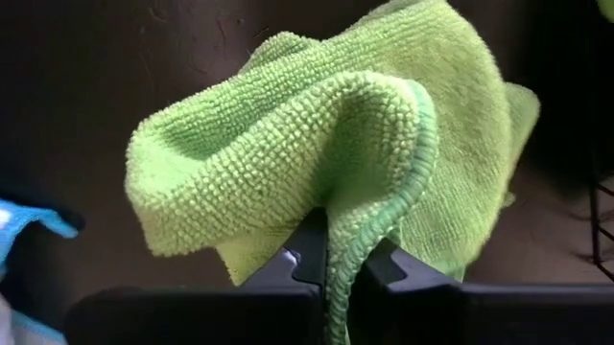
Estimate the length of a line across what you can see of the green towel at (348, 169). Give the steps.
Physical span ≈ 12.8 cm
Endpoints: (219, 254), (498, 72)
Span in pixels = √((498 - 219)² + (254 - 72)²) = 333 px
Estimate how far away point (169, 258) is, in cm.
18.4
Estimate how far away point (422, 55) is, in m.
0.115
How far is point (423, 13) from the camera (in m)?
0.114
